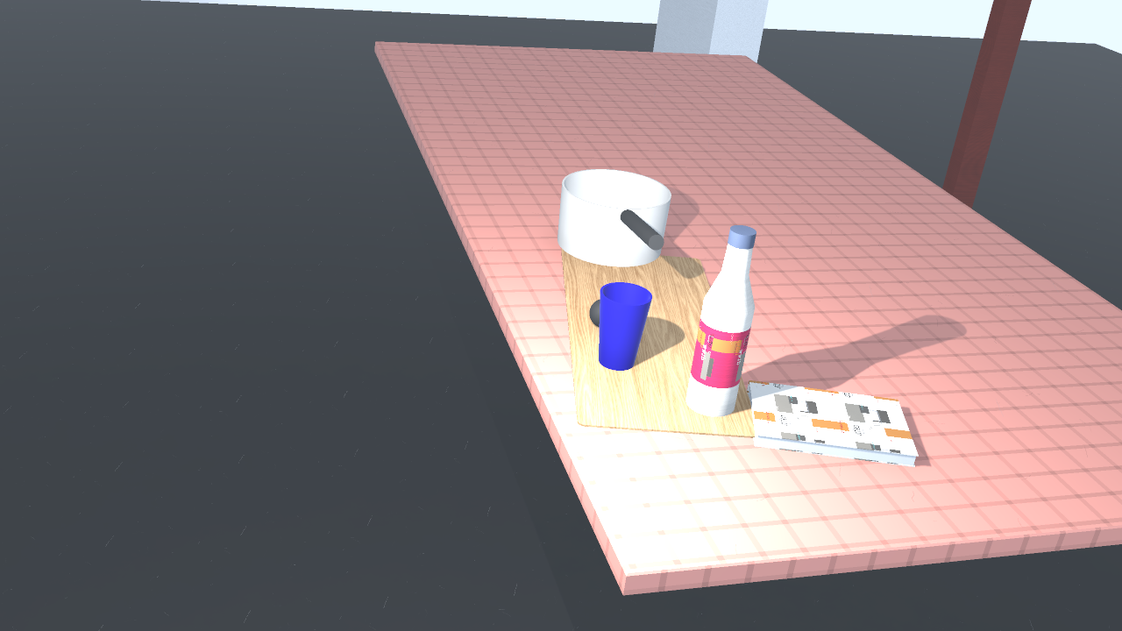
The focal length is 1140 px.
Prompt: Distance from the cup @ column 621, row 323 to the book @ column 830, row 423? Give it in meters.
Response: 0.28

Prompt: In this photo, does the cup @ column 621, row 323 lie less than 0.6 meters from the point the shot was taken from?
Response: no

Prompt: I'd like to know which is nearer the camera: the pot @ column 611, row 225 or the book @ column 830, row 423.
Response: book

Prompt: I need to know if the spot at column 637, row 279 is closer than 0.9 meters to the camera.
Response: no

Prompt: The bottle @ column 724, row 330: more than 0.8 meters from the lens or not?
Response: yes

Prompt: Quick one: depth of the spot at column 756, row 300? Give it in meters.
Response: 1.68

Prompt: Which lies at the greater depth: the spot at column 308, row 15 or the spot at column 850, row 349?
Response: spot at column 308, row 15

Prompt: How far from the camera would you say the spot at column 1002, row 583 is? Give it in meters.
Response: 2.14

